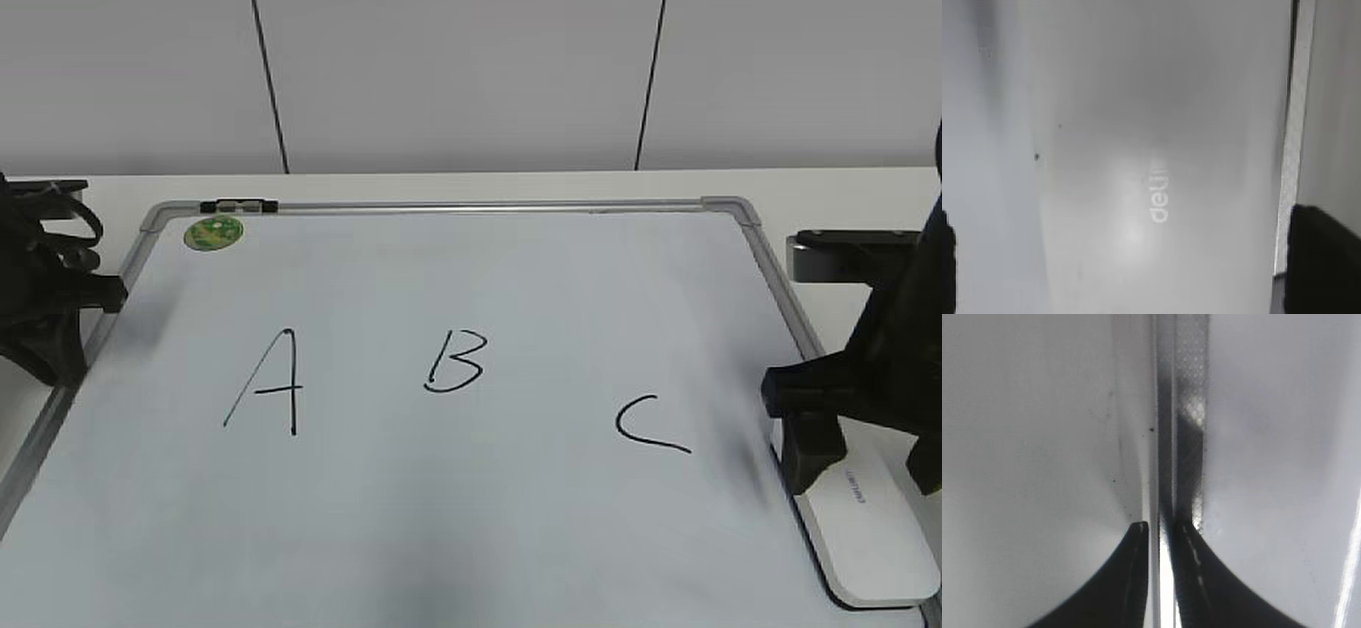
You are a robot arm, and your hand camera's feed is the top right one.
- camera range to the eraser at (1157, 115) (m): 0.134
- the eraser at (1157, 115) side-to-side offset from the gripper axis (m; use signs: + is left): -0.010
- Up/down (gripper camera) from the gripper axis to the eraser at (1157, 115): up
